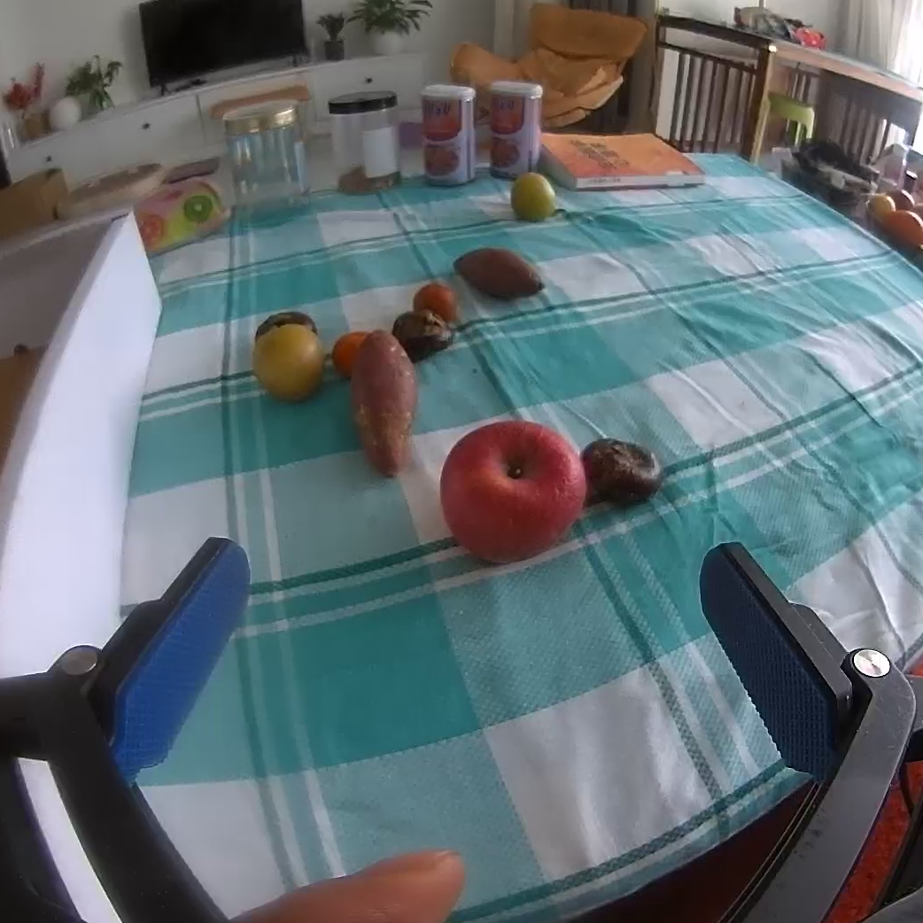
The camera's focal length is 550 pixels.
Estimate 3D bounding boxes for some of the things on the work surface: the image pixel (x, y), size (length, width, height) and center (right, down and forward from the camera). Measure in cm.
red apple: [510, 490]; [6.2, 5.0, 5.6]; [2.3, 2.3, 25.9] cm
sweet potato: [383, 390]; [7.8, 3.6, 4.1]; [-4.5, -3.2, 31.7] cm

